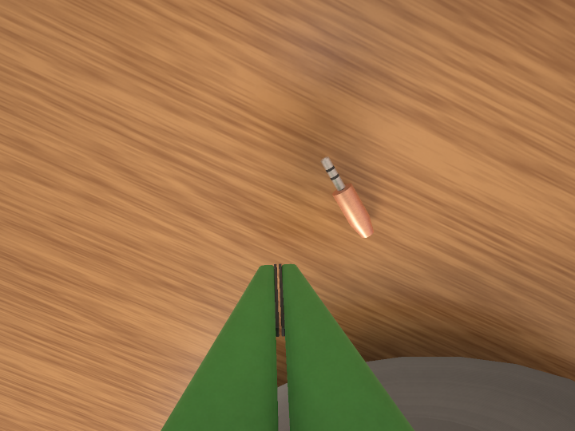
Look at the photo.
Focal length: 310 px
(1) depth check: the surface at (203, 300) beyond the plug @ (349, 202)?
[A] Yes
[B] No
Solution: A
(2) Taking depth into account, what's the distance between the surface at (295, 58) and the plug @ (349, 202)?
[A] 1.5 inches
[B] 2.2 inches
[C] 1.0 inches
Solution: B
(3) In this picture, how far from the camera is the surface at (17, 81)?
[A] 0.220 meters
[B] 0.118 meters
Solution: B
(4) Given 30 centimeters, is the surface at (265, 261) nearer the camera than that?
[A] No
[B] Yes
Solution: B
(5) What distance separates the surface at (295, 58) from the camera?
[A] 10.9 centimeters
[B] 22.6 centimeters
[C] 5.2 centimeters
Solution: A
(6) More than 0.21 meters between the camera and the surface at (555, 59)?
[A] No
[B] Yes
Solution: A
